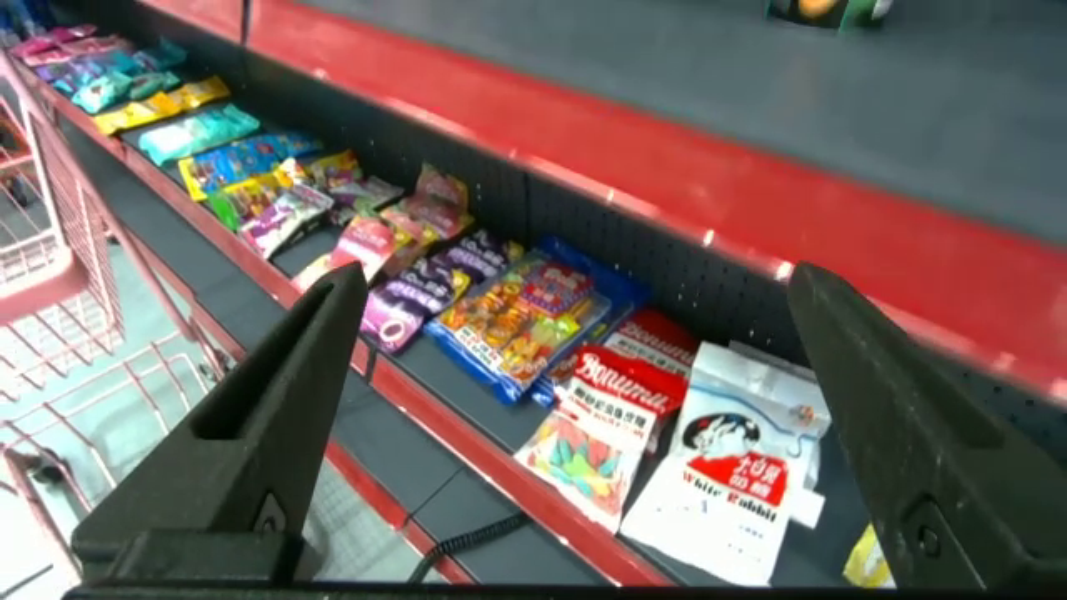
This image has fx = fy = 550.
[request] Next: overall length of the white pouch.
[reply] roughly 22.3 cm
